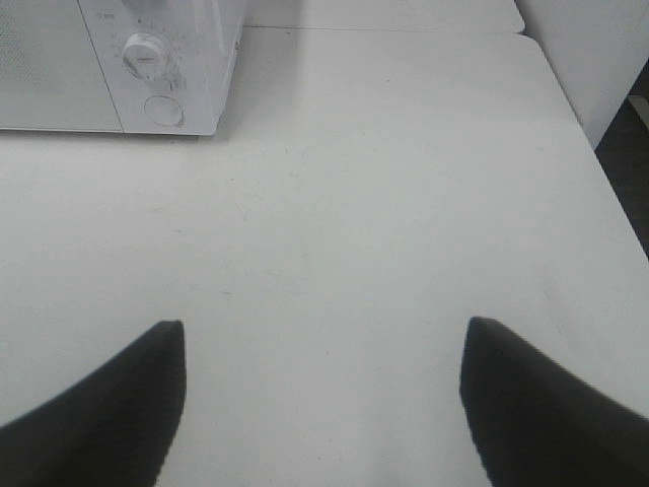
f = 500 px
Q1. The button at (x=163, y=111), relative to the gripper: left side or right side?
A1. Compared with the jaws, the button at (x=163, y=111) is off to the left.

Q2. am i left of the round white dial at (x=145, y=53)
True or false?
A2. false

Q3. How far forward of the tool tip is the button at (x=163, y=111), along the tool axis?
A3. The fingertips would draw level with the button at (x=163, y=111) after a forward move of 40.1cm.

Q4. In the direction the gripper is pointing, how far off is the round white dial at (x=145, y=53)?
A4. The approach depth from the fingertips to the round white dial at (x=145, y=53) is about 35.3cm.

